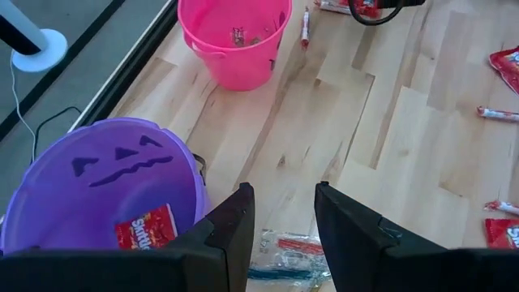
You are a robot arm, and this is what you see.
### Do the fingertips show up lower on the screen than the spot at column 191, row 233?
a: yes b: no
b: no

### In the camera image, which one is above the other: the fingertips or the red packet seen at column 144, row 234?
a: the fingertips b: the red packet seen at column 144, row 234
a: the fingertips

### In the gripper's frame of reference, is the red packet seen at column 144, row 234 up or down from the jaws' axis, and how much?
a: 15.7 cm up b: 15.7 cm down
b: 15.7 cm down

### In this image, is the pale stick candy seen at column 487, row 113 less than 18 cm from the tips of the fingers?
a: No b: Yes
a: No

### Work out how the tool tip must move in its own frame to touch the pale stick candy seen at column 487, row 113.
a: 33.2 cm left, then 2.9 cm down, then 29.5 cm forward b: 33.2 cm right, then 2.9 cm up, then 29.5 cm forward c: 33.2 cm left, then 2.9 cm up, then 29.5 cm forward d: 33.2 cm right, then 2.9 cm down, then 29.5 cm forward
d: 33.2 cm right, then 2.9 cm down, then 29.5 cm forward

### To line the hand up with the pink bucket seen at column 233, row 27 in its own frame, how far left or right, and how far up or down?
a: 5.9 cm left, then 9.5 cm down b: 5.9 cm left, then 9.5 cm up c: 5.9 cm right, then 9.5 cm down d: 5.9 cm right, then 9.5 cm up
b: 5.9 cm left, then 9.5 cm up

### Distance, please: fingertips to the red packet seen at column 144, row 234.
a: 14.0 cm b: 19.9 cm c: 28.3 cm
c: 28.3 cm

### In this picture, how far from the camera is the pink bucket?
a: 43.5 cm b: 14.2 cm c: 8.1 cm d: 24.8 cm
a: 43.5 cm

